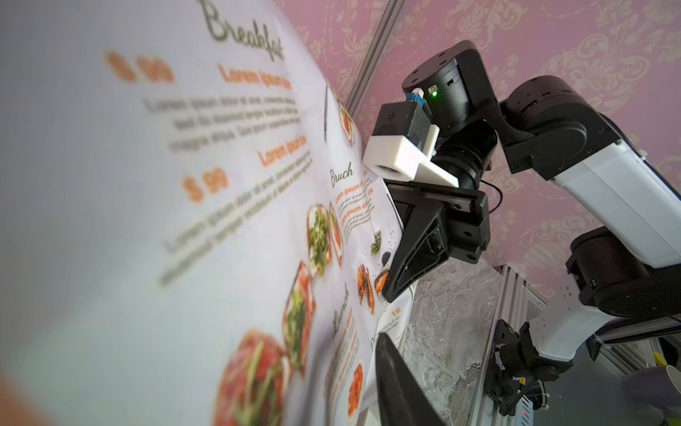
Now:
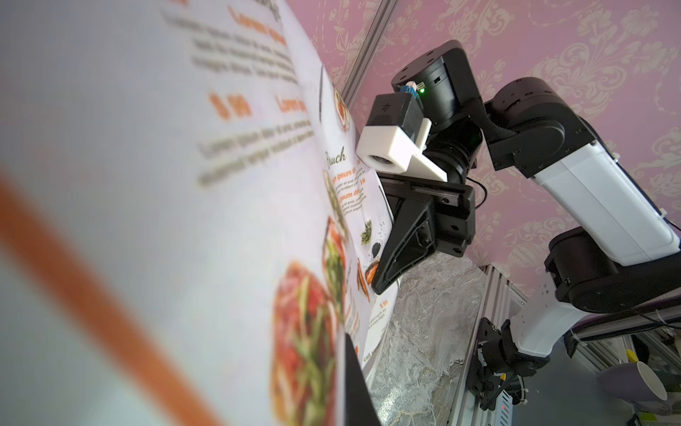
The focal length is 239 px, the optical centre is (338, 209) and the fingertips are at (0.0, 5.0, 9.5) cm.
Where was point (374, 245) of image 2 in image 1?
[384, 254]
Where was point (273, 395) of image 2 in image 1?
out of view
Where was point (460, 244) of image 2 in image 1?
[474, 250]
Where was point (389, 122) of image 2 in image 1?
[395, 131]
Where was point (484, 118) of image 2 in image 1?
[500, 120]
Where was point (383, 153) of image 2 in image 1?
[390, 163]
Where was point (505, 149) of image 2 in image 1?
[522, 152]
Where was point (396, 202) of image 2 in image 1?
[406, 210]
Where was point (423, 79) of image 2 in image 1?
[435, 82]
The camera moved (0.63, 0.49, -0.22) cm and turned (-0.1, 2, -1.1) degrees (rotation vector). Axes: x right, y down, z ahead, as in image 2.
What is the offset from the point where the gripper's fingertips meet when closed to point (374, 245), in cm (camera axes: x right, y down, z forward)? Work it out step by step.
In image 1: (384, 254)
Lens distortion: small
Without the rotation = (384, 254) rotated by (0.1, -2, 1.1) degrees = (375, 254)
Parallax in y = 254 - 245 = 9 px, too small to triangulate
Depth ≈ 19.9 cm
Right of the camera ≈ 3.1 cm
Down from the camera ≈ 2.8 cm
From the fingertips = (right, down, depth) - fingertips = (3.1, 2.8, 19.9) - (0.0, 5.0, 9.5) = (3.1, -2.2, 10.4) cm
Between the fingers? no
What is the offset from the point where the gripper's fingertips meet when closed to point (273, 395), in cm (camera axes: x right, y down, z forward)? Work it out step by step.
In image 1: out of view, so can't triangulate
Depth ≈ 5.4 cm
Right of the camera ≈ -1.5 cm
Down from the camera ≈ 4.0 cm
From the fingertips = (right, down, depth) - fingertips = (-1.5, 4.0, 5.4) - (0.0, 5.0, 9.5) = (-1.5, -1.0, -4.1) cm
Between the fingers? no
